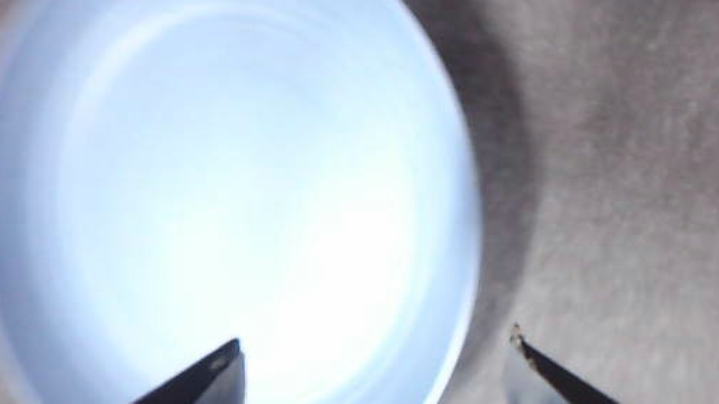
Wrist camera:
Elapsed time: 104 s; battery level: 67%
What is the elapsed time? The elapsed time is 104 s.
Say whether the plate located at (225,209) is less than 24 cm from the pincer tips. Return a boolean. true
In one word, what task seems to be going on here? Grasping
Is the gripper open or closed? It is open.
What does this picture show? A blurry close-up from above of a pale, bluish-white round dish on a grey-brown surface, with two dark gripper fingertips at the bottom edge.
